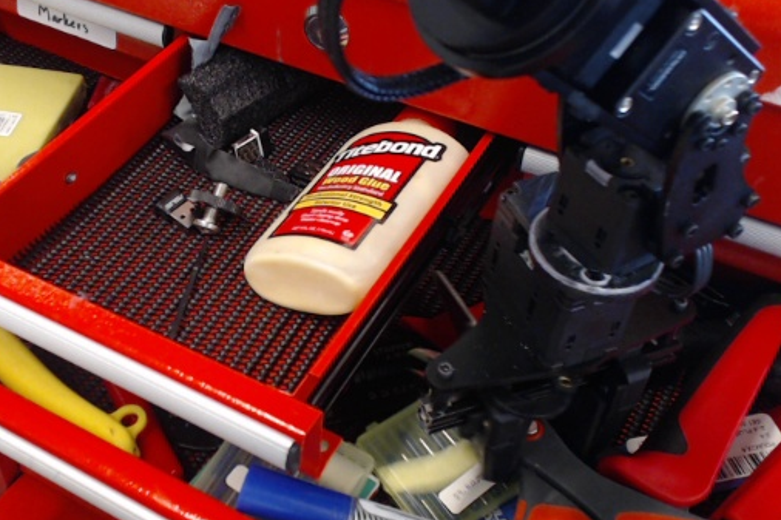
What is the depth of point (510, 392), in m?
0.32
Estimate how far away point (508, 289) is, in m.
0.31
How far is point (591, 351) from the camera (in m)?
0.30
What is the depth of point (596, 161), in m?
0.26
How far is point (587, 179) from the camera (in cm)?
26.0
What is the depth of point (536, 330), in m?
0.30
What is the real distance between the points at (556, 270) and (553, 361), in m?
0.04
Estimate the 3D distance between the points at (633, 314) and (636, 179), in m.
0.09
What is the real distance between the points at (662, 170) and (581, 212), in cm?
2.5
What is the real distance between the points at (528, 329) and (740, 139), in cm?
9.4
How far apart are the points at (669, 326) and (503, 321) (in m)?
0.06
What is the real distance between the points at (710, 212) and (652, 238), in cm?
1.7
